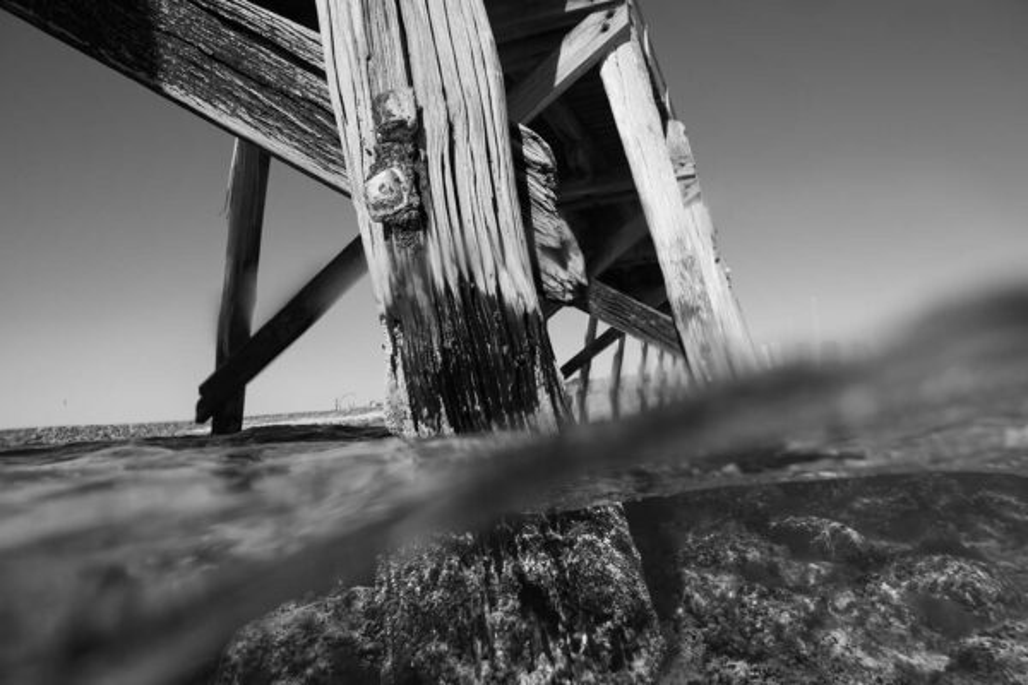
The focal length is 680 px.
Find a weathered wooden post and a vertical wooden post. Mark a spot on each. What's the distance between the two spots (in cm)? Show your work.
Weathered wooden post: at (675, 223), depth ≈ 280.6 cm
Vertical wooden post: at (461, 329), depth ≈ 140.4 cm
Difference in the image plane ≈ 91.0 cm
Depth difference = 280.6 - 140.4 = 140.2 cm
Distance = √(difference in the image plane² + depth difference²) = √(91.0² + 140.2²) = 167.1 cm
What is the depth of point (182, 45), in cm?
157.5
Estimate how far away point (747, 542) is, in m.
3.465
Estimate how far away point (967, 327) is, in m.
1.235
